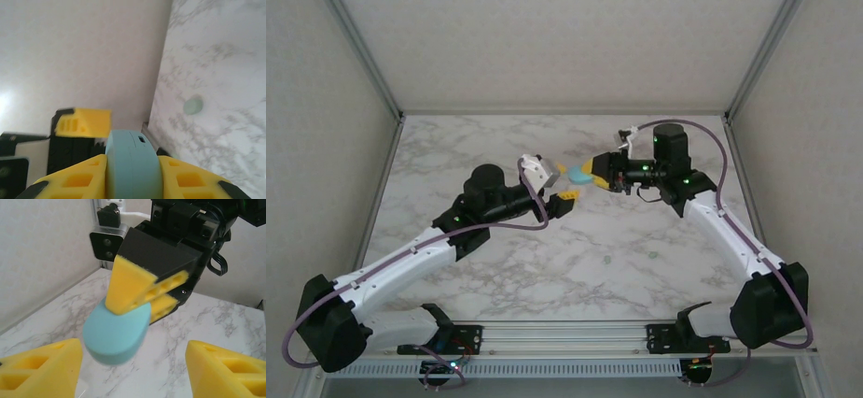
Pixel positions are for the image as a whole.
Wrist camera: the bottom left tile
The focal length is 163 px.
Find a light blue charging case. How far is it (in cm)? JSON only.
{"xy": [114, 333], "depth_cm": 10.5}
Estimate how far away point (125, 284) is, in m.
0.110
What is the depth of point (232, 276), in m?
0.609
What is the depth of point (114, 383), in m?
0.369
